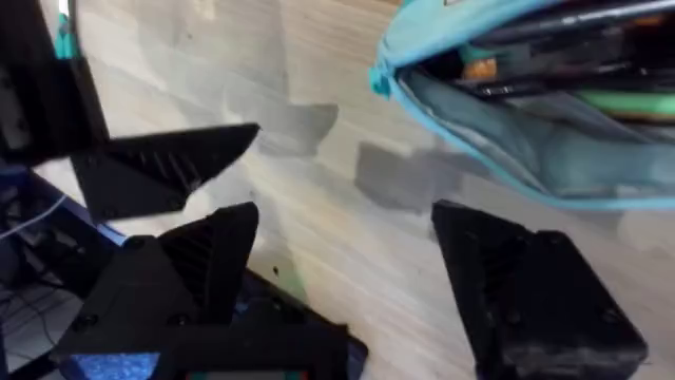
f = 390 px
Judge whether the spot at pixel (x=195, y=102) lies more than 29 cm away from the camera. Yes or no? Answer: yes
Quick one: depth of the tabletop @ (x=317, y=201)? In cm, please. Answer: Estimated at 35.1 cm.
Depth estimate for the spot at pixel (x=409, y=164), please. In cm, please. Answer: Depth: 29.8 cm.
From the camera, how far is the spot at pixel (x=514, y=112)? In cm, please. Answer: 21.5 cm from the camera.
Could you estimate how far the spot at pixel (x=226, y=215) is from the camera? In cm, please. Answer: Close to 16.8 cm.
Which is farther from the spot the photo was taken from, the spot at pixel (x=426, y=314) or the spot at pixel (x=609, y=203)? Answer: The spot at pixel (x=426, y=314) is deeper.
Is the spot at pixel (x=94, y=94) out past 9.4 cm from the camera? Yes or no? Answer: yes
